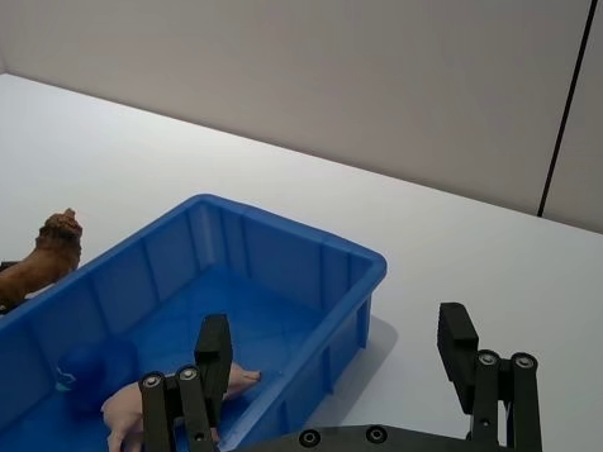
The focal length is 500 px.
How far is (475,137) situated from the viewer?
50.6cm

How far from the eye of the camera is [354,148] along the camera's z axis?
23.55 inches

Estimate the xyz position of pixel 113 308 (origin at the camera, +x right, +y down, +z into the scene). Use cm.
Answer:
(-13.7, 6.0, 37.2)

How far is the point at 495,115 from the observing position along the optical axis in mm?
483

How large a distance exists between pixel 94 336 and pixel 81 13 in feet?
1.913

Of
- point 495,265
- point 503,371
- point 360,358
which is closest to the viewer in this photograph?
point 503,371

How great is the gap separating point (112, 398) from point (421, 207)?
34.7cm

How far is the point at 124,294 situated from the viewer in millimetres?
376

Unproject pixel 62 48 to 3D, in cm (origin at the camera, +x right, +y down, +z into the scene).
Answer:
(-39.3, -29.3, 81.7)

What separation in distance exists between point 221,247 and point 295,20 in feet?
0.938

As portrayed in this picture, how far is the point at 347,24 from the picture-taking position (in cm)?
52.3

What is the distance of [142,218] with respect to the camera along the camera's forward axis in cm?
53.1

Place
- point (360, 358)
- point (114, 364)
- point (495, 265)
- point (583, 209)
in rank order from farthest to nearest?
1. point (583, 209)
2. point (495, 265)
3. point (360, 358)
4. point (114, 364)

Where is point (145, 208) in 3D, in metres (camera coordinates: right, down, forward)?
(-0.169, -0.020, 0.546)

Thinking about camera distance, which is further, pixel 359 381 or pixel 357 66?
pixel 357 66

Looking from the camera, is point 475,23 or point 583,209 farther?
point 583,209

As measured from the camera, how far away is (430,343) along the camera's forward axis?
0.373 metres

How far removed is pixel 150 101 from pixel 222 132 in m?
0.153

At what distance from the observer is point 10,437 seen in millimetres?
322

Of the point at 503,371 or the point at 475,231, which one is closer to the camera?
the point at 503,371

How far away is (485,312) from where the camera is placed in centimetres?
39.8

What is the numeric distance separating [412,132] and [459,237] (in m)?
0.135

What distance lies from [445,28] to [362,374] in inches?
13.04
